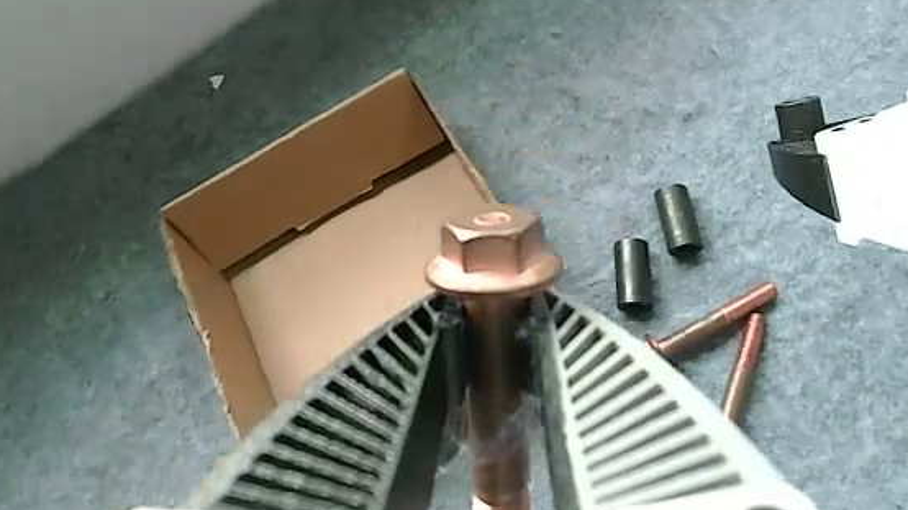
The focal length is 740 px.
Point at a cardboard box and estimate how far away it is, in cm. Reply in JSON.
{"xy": [302, 246], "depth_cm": 41.9}
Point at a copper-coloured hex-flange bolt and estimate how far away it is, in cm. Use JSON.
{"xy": [494, 263], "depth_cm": 12.2}
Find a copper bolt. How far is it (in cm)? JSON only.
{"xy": [741, 374], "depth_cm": 34.1}
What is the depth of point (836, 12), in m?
0.429
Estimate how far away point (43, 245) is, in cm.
45.4
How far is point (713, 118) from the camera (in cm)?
41.1
